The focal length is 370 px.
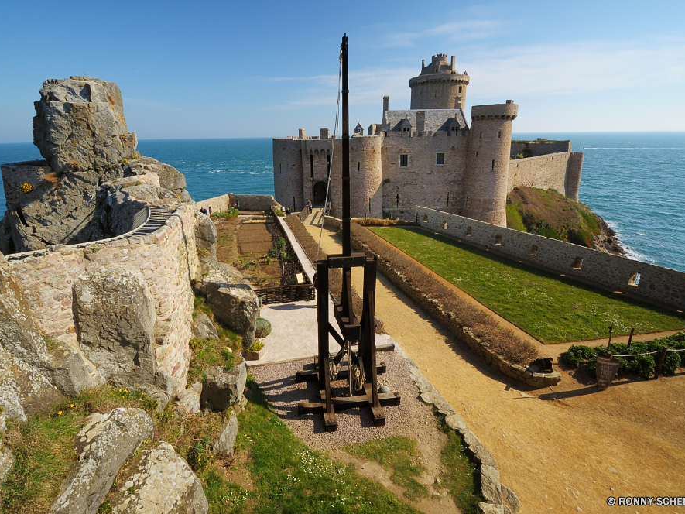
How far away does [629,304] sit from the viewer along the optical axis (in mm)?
15823

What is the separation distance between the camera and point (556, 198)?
48.2 metres

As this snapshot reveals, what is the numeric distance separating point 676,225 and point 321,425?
223 ft

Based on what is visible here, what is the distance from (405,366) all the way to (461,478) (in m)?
3.95

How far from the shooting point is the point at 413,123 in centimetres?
3762

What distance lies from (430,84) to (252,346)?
40643 mm

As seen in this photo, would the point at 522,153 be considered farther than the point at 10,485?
Yes

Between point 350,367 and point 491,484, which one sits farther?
point 350,367

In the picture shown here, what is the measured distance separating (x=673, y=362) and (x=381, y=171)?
29.4 m

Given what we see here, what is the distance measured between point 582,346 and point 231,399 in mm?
11059

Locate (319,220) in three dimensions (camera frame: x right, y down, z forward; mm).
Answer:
(-1966, -3109, 31424)

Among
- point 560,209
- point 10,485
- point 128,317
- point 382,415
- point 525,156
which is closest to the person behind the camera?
point 10,485

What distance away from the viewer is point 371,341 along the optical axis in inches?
377

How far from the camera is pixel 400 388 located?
10.5m

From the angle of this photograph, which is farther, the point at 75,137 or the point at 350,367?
the point at 75,137

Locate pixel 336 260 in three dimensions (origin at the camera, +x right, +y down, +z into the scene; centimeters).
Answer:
(-15, 9, 901)

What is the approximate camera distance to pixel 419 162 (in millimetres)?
37841

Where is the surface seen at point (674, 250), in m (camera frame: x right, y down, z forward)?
(39.29, -0.77, 44.22)

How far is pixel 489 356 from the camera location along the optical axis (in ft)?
39.9

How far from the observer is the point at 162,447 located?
6.25 meters

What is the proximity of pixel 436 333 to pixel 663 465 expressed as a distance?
698cm

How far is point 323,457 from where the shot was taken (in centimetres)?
825

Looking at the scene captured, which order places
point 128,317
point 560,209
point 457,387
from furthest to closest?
point 560,209
point 457,387
point 128,317
